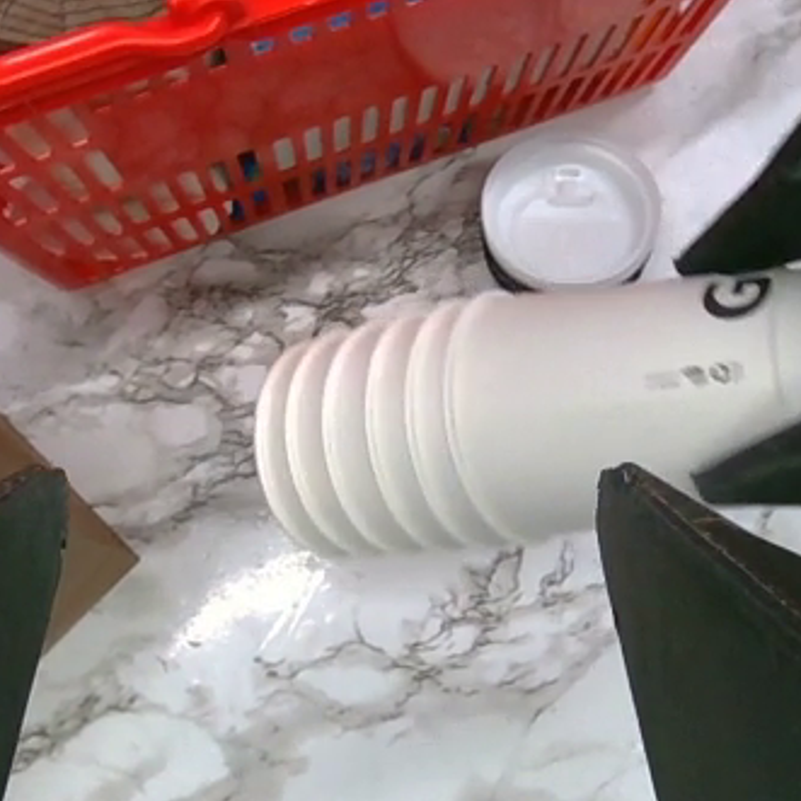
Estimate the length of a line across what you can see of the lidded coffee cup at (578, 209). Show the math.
Real size ~ 9.4 cm
Edge pixels: (480, 209), (659, 209)
Size in pixels = 659 - 480 = 179 px
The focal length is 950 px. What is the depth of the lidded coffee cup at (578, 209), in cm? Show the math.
Distance = focal length * real size / size in pixels = 950 * 9.4 / 179 = 49.9 cm
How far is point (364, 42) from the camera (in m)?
0.379
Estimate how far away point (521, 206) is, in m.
0.510
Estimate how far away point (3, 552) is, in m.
0.124
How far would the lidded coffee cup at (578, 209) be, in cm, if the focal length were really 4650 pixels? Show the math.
Distance = focal length * real size / size in pixels = 4650 * 9.4 / 179 = 244.2 cm
